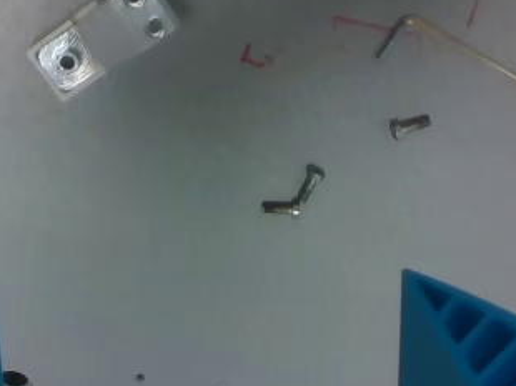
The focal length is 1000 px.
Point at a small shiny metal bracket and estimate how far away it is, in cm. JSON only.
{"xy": [105, 34], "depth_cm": 34.6}
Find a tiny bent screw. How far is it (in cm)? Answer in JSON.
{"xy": [312, 180], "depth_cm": 39.0}
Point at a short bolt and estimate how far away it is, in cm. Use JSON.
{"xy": [410, 125], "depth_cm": 38.2}
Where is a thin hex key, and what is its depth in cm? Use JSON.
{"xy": [461, 44], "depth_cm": 37.3}
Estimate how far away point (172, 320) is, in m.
0.42
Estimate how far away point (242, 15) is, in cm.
36.9
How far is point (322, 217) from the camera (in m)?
0.40
